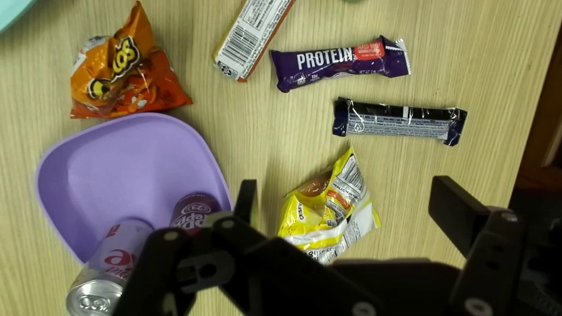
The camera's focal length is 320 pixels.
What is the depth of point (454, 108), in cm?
39.5
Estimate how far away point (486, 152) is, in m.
0.427
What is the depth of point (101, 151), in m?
0.352
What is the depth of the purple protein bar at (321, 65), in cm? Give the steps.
Actual span ≈ 14.4 cm
Endpoints: (275, 72), (406, 53)
Span in the image = √((406 − 275)² + (72 − 53)²) = 132 px
Distance = focal length × actual span ÷ span in the image = 320 × 14.4 ÷ 132 = 34.9 cm
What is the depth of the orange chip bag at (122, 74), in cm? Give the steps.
Actual span ≈ 9.7 cm
Endpoints: (72, 101), (164, 52)
Span in the image = √((164 − 72)² + (101 − 52)²) = 104 px
Distance = focal length × actual span ÷ span in the image = 320 × 9.7 ÷ 104 = 29.8 cm
